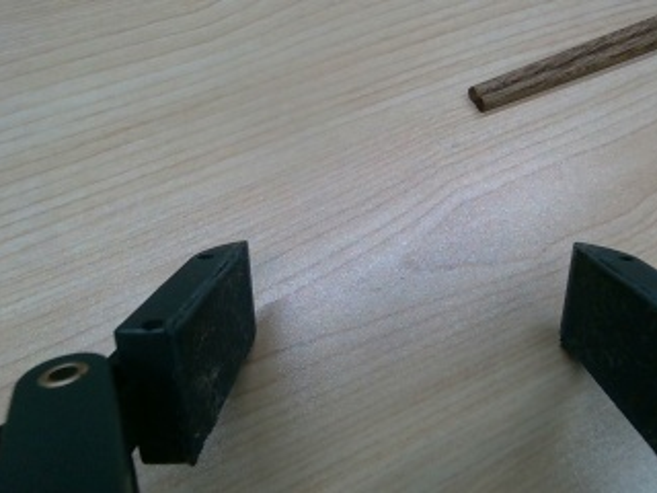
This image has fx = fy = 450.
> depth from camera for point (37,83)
0.155 metres
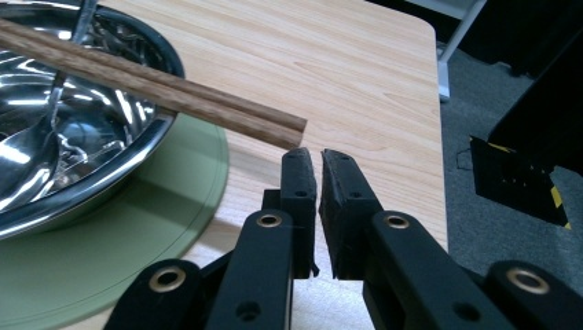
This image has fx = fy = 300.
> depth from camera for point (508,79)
1.655 metres
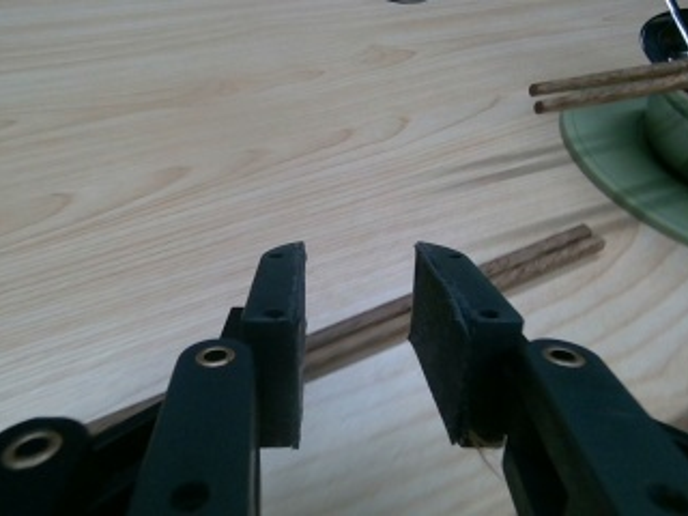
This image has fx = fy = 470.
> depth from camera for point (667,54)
0.241 metres
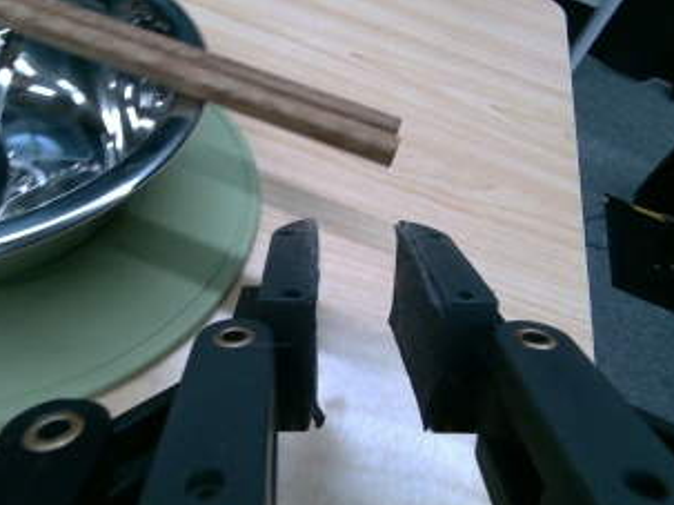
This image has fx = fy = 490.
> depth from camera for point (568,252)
0.196 metres
